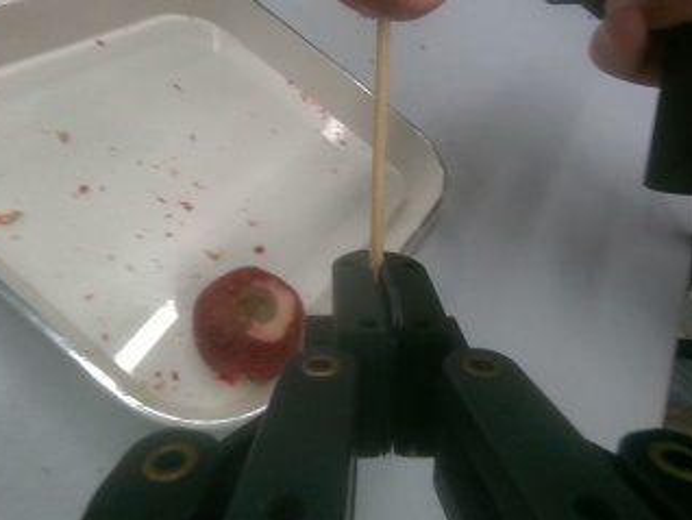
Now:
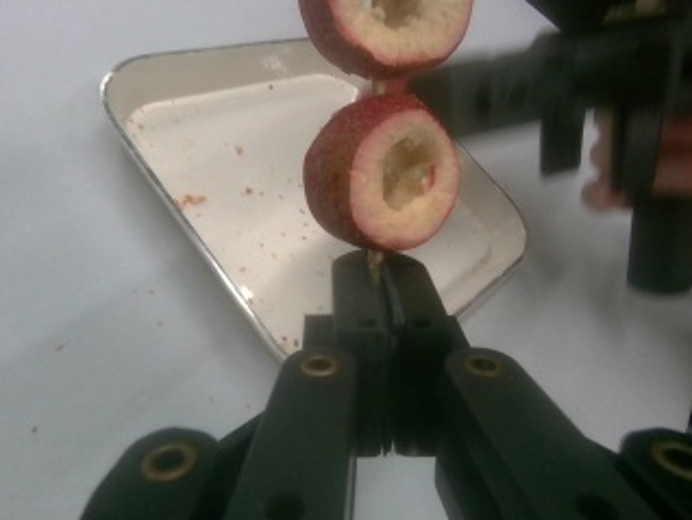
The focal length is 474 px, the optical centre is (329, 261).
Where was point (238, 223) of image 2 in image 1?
[77, 236]
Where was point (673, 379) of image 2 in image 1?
[647, 353]
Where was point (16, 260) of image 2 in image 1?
out of view
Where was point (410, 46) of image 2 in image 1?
out of view
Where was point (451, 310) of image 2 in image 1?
hidden
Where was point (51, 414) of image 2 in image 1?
out of view
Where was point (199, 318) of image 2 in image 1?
[13, 376]
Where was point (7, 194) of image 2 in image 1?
out of view
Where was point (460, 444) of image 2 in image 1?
on the gripper
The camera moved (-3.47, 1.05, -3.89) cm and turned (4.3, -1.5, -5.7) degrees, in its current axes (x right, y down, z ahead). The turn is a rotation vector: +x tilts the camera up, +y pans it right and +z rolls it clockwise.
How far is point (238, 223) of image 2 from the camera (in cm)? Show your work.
Same point in image 1: (77, 236)
Lens distortion: small
With the camera's turn undone = (77, 236) rotated by (-4.3, 1.5, 5.7) degrees = (95, 248)
Shift in x = 95 - 238 = -143 px
Pixels from centre = 95 - 329 = -234 px
Depth = (focal length · move right - pixels from centre · move ahead) / shift = (474 · (-3.47) - (-234) · (-3.89)) / (-143) = (-1644.78 - 910.26) / (-143) = -2555.04 / (-143) = 17.9 cm
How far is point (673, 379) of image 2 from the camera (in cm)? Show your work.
Same point in image 1: (647, 353)
Lens distortion: small
With the camera's turn undone = (647, 353) rotated by (-4.3, 1.5, 5.7) degrees = (659, 426)
Shift in y = 426 - 379 = 47 px
Pixels from centre = 426 - 261 = 165 px
Depth = (focal length · move down - pixels from centre · move ahead) / shift = (474 · 1.05 - 165 · (-3.89)) / 47 = (497.7 - (-641.85)) / 47 = 1139.55 / 47 = 24.2 cm
